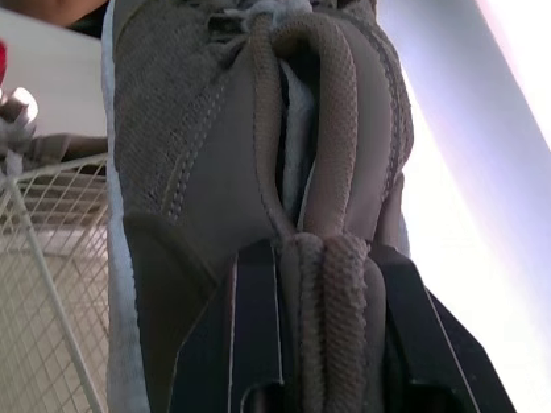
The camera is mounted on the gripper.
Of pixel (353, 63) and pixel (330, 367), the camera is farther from pixel (353, 63).
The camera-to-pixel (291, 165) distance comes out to 10 cm.
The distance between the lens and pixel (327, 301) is 7 cm.
